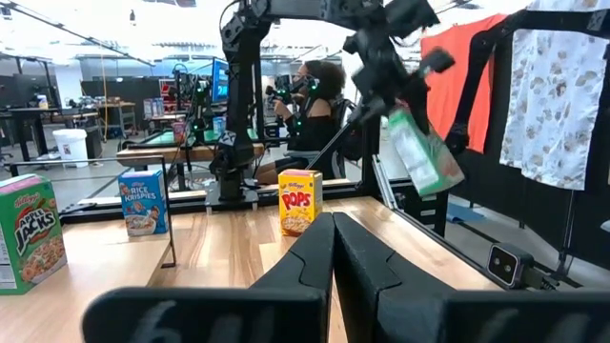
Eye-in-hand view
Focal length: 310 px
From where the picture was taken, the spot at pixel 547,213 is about 1.99 meters away.
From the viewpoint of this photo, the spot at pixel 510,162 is 2.22 meters away.
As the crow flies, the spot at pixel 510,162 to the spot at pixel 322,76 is 1.53 meters.
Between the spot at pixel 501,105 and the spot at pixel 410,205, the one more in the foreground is the spot at pixel 410,205.
